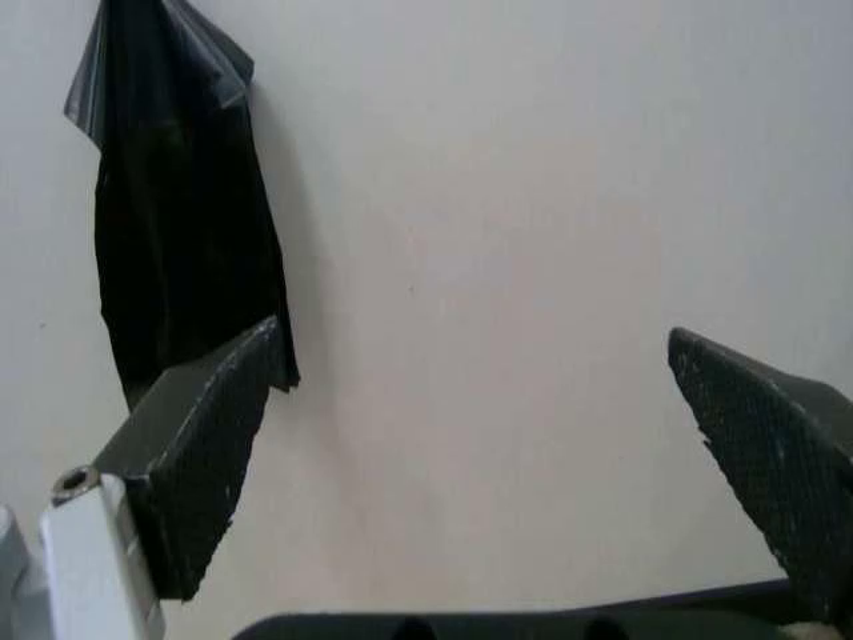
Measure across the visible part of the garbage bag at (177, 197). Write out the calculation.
Actual size ≈ 16.9 cm
Edges: (96, 209), (262, 185)
Apparent size = √((262 - 96)² + (209 - 185)²) = 168 px
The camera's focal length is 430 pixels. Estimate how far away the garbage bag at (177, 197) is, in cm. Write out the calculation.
Distance = focal length × actual size / apparent size = 430 × 16.9 / 168 = 43.3 cm
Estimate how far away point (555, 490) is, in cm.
56.0
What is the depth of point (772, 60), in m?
0.43
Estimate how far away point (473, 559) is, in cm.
59.5
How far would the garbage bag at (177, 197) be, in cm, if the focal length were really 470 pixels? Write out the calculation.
Distance = focal length × actual size / apparent size = 470 × 16.9 / 168 = 47.3 cm
